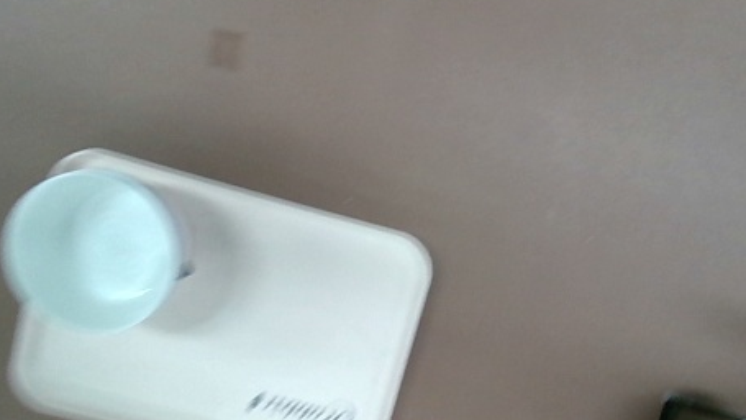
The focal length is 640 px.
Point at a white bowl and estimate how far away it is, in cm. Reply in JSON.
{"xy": [90, 240], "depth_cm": 48.6}
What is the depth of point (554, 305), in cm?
53.3
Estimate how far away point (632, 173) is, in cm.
51.9
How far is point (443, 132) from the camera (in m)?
0.508
